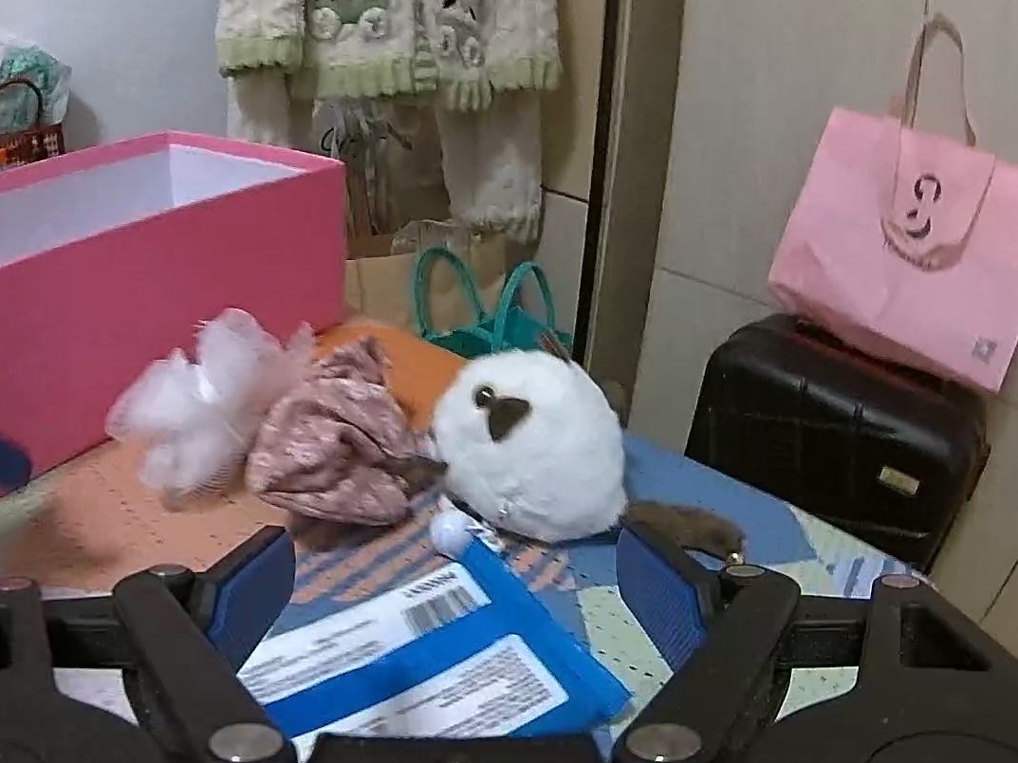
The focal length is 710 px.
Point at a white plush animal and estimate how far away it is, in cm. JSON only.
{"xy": [524, 431], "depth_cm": 27.0}
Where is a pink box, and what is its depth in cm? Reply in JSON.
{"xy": [45, 281], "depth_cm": 27.8}
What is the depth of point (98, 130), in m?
1.326
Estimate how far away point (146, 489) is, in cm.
30.7
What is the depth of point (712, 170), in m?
0.925
